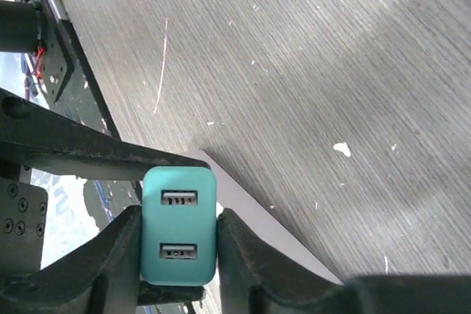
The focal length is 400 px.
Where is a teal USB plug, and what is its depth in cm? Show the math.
Pixel: (178, 245)
Edges: (178, 167), (178, 285)
Apparent size = 285 - 167 = 118 px
Actual size ≈ 3.9 cm
Depth = focal length * actual size / apparent size = 400 * 3.9 / 118 = 13.2 cm
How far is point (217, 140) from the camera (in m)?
0.290
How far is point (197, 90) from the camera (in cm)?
30.1
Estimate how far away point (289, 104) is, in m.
0.238
